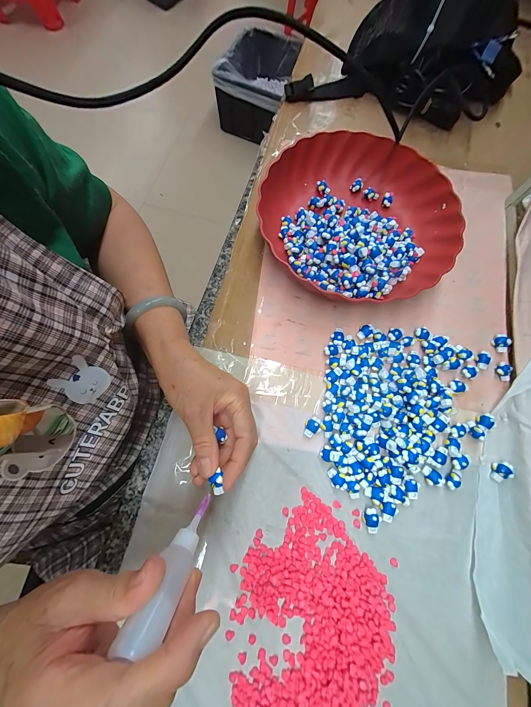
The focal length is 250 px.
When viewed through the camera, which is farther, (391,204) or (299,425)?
(391,204)

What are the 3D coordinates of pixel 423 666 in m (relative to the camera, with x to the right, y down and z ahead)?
(0.143, 0.282, 0.229)

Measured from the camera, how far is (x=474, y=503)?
0.863 ft

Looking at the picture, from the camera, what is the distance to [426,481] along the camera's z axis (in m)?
0.265

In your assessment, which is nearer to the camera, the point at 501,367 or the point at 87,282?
the point at 87,282

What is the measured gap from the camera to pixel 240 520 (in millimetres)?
251

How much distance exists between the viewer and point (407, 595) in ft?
0.788

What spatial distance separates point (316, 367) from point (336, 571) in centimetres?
19.9

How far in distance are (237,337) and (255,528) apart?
20.1 cm

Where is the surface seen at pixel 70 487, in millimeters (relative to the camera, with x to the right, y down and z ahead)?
(-166, 114, 216)

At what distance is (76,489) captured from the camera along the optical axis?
221 millimetres

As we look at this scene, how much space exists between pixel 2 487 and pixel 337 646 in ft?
0.977

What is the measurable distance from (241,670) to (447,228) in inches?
20.14

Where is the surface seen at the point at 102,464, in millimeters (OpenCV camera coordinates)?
(-150, 102, 234)

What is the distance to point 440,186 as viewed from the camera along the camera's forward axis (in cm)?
33.5

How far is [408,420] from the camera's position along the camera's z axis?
10.73 inches

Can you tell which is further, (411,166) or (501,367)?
(411,166)

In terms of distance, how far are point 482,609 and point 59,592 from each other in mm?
339

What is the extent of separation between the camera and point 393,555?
247 millimetres

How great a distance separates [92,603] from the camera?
13.9cm

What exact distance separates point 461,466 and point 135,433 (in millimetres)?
373

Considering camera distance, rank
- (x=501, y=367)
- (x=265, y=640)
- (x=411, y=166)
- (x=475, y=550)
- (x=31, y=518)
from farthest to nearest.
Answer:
1. (x=411, y=166)
2. (x=501, y=367)
3. (x=475, y=550)
4. (x=265, y=640)
5. (x=31, y=518)

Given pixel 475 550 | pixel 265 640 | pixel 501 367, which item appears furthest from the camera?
pixel 501 367
